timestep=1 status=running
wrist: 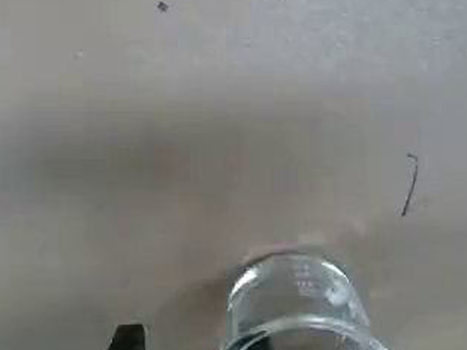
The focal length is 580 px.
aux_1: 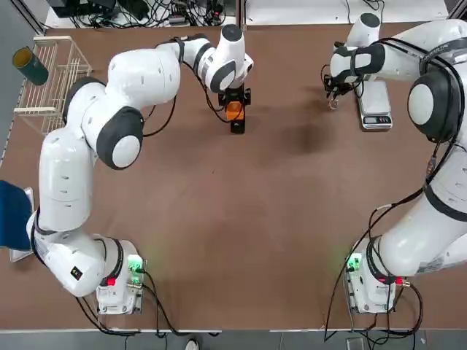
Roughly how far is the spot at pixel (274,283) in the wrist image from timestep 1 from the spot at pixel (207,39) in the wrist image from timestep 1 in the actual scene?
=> 8.2 centimetres
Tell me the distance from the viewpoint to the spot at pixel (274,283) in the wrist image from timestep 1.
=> 19.2 centimetres
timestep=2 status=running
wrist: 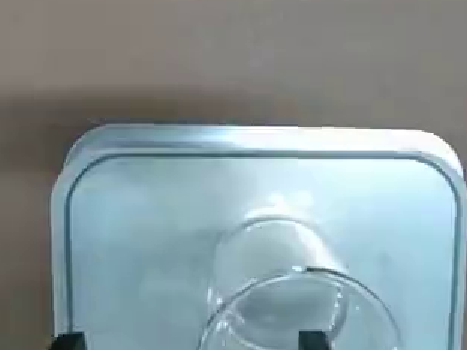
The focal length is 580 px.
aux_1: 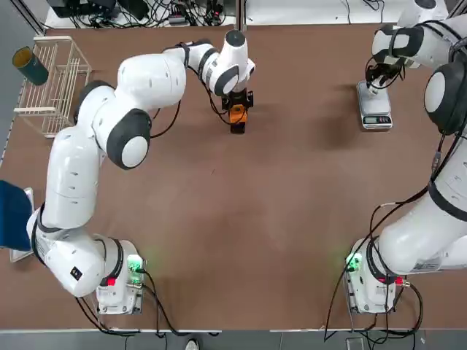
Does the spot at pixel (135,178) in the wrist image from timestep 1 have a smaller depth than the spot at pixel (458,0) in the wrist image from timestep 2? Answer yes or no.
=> yes
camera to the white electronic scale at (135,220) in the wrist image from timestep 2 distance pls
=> 19.9 centimetres
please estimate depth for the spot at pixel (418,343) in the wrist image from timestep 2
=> 21.1 centimetres
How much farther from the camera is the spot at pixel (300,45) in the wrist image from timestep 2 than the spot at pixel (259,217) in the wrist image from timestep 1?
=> 3.3 centimetres
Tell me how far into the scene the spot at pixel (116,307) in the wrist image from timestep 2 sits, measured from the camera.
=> 20.3 centimetres
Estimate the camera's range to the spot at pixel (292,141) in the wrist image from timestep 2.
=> 20.4 centimetres
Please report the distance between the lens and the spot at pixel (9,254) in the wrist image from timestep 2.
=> 23.2 centimetres
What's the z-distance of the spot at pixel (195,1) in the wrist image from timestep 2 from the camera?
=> 21.9 centimetres
